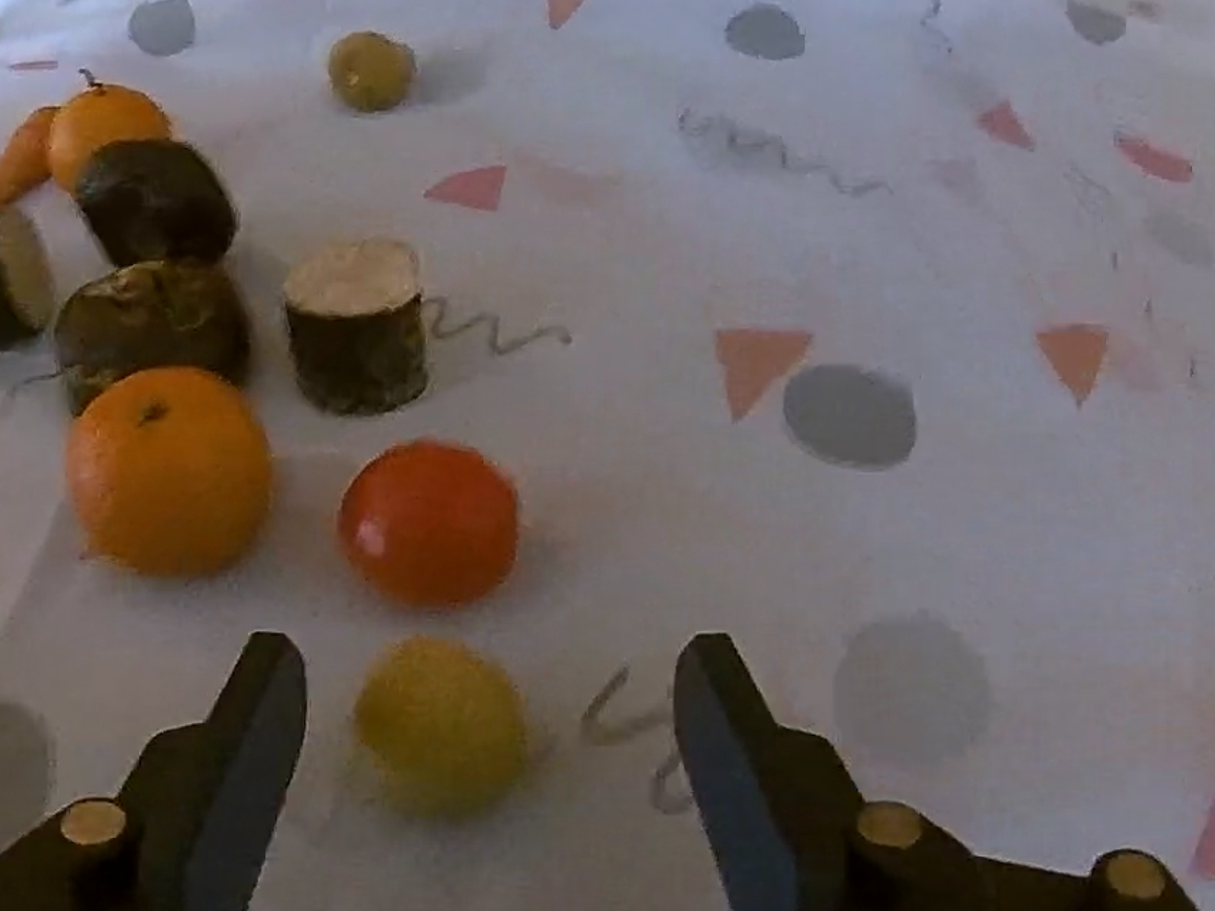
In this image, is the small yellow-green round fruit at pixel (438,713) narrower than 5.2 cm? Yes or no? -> yes
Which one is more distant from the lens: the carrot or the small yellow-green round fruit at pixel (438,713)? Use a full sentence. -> Comparing the carrot with the small yellow-green round fruit at pixel (438,713), the object at greater depth is the carrot.
